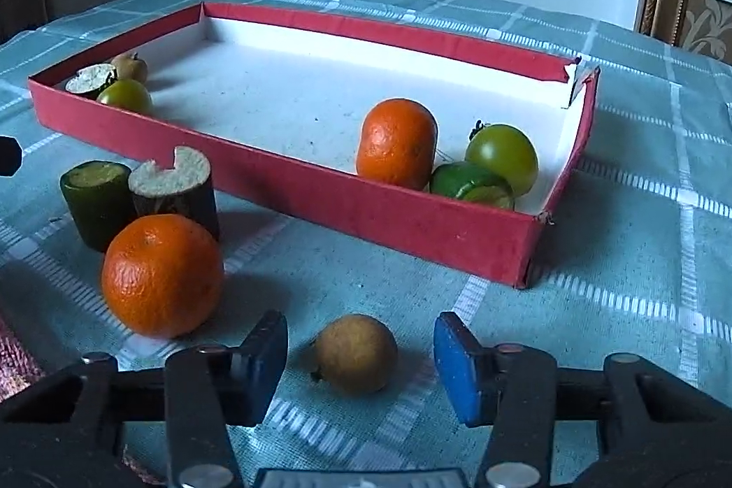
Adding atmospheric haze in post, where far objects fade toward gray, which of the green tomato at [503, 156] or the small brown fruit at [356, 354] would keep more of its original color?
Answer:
the small brown fruit
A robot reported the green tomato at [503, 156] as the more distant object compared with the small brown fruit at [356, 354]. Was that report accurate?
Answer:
yes
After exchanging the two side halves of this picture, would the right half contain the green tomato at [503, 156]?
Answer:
no
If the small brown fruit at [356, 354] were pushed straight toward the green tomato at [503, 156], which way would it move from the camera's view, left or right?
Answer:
right
